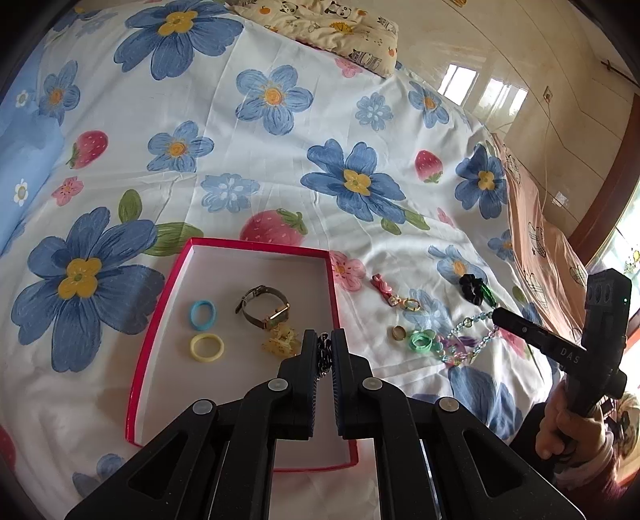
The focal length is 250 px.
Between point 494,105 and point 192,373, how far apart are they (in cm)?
227.6

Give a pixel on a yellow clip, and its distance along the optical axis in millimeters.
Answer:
(280, 342), 249 millimeters

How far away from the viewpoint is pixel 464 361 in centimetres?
32.2

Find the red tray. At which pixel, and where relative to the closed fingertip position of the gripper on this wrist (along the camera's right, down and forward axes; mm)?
[154,320], offset (-190, 17, 95)

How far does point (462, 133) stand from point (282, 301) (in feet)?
2.70

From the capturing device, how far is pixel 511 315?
189 mm

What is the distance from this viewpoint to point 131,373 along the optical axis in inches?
7.40

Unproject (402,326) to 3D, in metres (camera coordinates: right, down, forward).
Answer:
(0.115, 0.077, 0.346)

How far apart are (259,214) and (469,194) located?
2.336 feet

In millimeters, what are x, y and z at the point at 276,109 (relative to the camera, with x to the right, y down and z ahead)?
(-103, -358, 441)

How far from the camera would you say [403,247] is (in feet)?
1.59

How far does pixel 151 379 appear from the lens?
198 millimetres

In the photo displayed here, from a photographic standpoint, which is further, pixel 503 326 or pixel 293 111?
pixel 293 111

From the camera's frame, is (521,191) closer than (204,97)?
No

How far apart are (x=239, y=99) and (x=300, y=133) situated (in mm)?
166

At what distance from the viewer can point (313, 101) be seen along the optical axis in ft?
1.54

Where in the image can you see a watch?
[266, 306]

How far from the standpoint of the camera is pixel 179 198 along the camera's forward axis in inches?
14.67

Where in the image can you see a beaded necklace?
[466, 334]

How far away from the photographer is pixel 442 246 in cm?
55.5

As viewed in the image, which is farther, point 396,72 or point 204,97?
point 396,72
